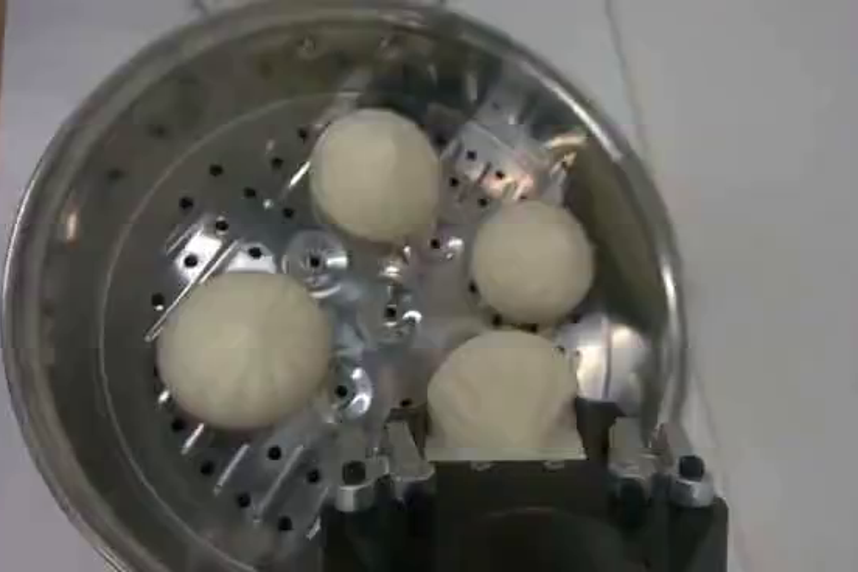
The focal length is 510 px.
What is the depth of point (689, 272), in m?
0.535
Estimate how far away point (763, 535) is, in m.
0.467
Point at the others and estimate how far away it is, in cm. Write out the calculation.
Pixel: (243, 348)
Edges: (244, 272), (244, 429)
Size in the image = 429 − 272 = 157 px
Physical size ≈ 6.9 cm
Depth = focal length × physical size / size in the image = 510 × 6.9 / 157 = 22.4 cm
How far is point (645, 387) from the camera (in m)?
0.269
